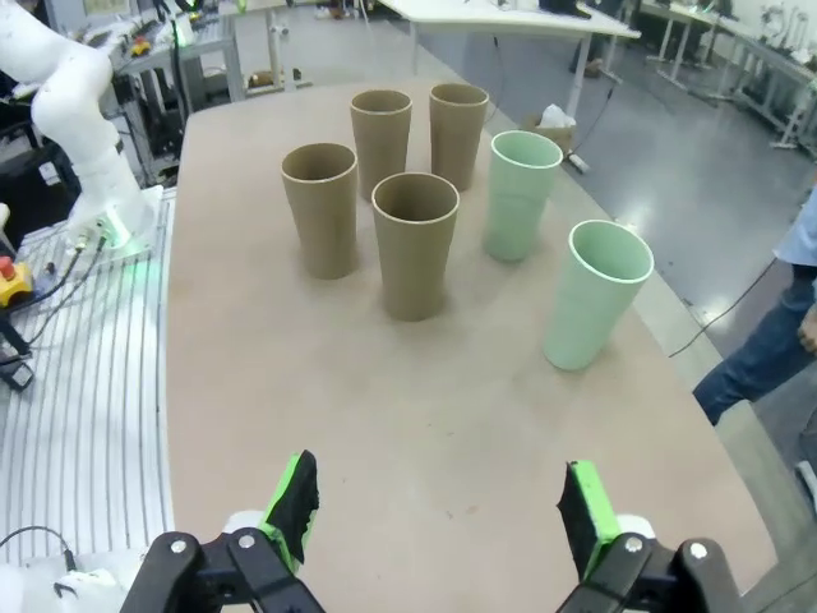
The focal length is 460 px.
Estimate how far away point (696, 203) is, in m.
2.327
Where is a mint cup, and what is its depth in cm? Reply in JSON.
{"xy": [589, 284], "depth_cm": 39.5}
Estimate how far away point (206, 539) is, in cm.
37.5
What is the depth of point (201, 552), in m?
0.082
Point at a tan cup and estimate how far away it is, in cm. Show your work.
Location: (324, 248)
Endpoints: (292, 211), (355, 211)
Size in pixels = 355 − 292 = 63 px
Physical size ≈ 7.2 cm
Distance from the camera = focal length × physical size / size in pixels = 460 × 7.2 / 63 = 52.6 cm
